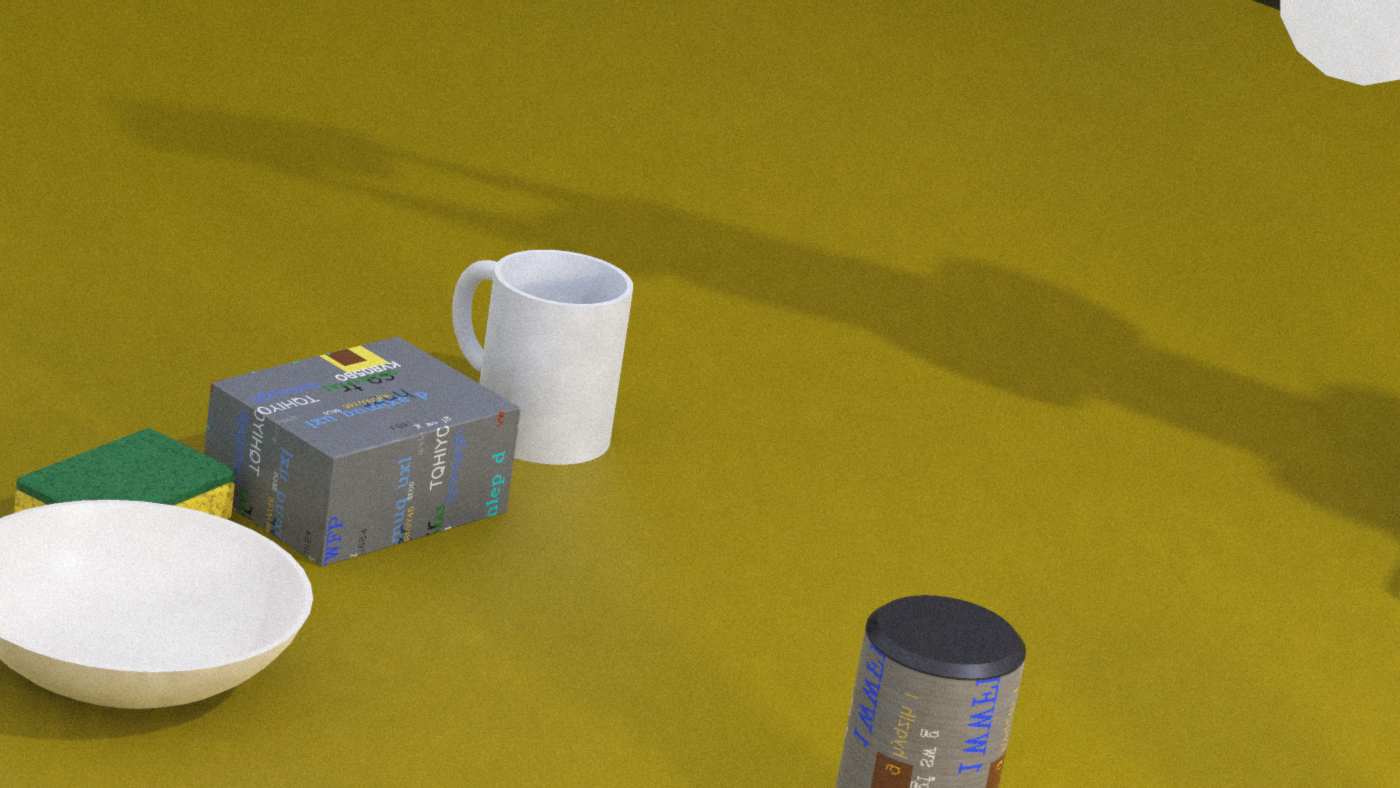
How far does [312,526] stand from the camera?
173.6 centimetres

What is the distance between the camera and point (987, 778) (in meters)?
1.510

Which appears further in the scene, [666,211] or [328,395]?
[666,211]

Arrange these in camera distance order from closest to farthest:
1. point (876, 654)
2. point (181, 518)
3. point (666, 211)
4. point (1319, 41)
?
point (876, 654), point (181, 518), point (1319, 41), point (666, 211)

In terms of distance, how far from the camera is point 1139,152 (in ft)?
7.979

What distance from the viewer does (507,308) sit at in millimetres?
1853

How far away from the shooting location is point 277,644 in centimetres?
158.0

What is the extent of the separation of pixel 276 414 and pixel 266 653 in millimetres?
200

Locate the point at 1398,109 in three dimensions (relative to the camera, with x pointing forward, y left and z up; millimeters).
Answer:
(2592, -488, 199)

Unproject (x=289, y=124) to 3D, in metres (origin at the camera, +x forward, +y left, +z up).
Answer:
(2.254, 0.249, 0.164)

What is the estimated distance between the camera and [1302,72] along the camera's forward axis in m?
2.636

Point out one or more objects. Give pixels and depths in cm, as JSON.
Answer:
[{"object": "mug", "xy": [550, 347], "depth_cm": 184.9}, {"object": "bowl", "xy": [142, 601], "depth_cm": 166.8}]

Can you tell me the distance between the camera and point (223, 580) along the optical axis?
1.669 meters

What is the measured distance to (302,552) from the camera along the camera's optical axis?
1.746 meters

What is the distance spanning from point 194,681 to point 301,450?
0.654 ft

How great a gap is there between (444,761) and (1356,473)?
636 mm

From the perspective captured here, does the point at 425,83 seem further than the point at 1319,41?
Yes

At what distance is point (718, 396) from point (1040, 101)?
0.593 metres
